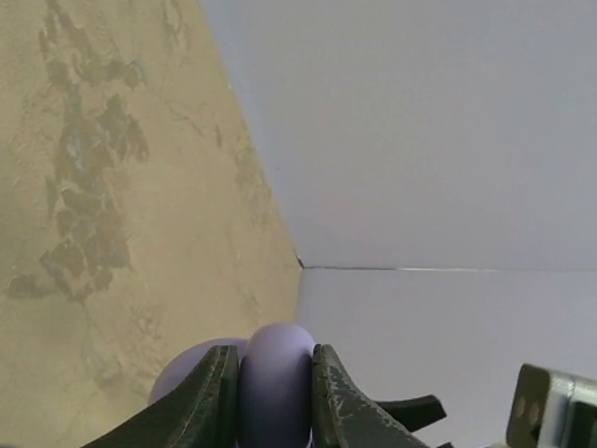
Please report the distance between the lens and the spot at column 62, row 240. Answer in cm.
Somewhere near 30.8 cm.
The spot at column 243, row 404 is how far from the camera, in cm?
It's roughly 13.0 cm from the lens.
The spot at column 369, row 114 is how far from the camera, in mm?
Roughly 643 mm from the viewpoint.
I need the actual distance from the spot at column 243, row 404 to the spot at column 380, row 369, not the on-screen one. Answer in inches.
28.9 in
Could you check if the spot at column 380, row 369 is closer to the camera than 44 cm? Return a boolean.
false
